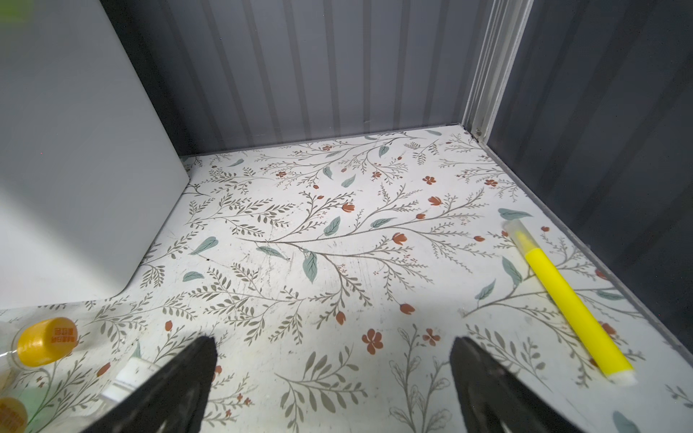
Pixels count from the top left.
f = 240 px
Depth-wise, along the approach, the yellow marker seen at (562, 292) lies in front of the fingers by 0.080 meters.
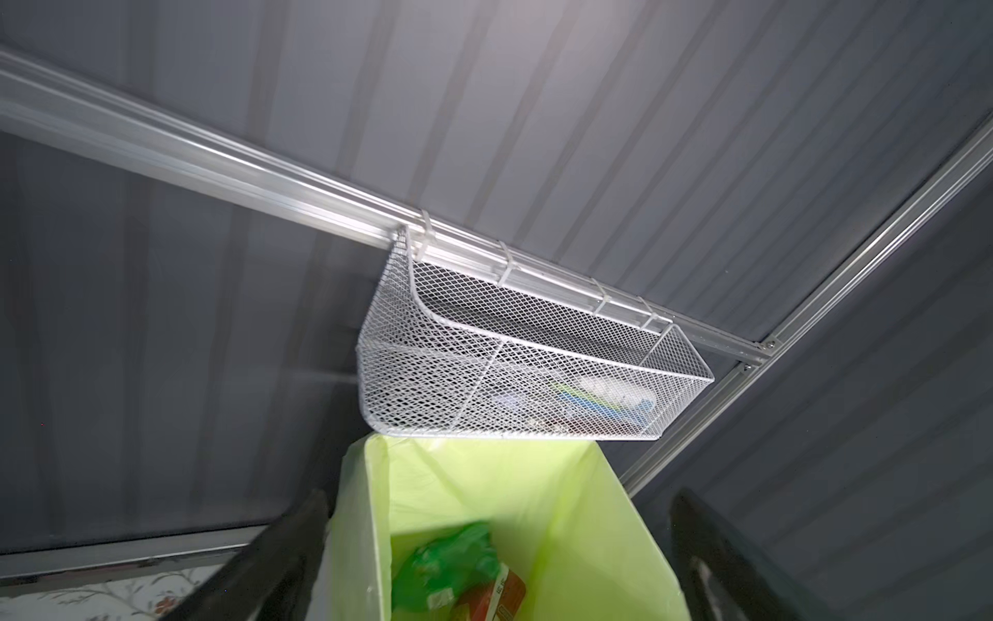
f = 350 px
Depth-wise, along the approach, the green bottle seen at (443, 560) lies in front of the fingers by 0.200 meters.
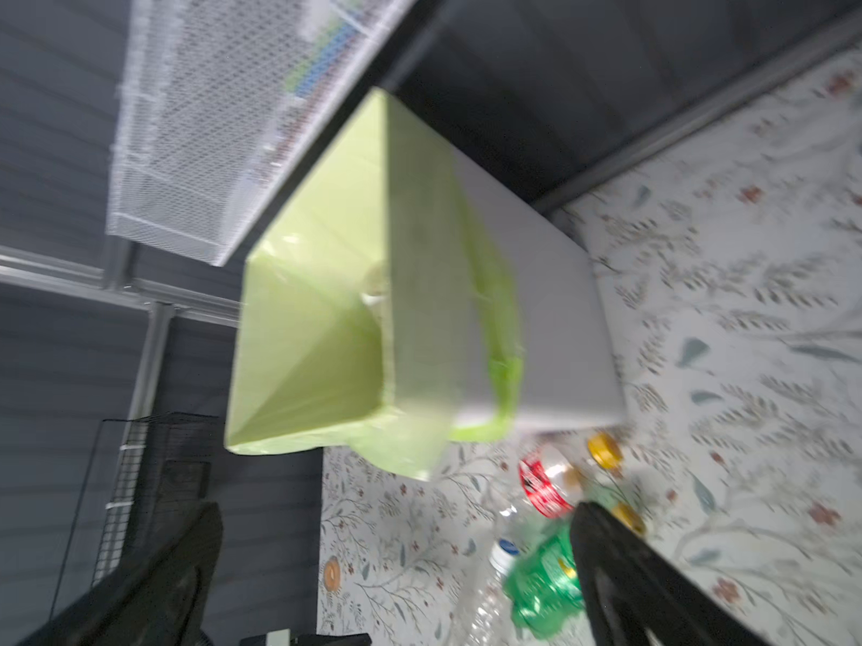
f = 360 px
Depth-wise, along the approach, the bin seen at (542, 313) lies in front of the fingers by 0.210 meters.
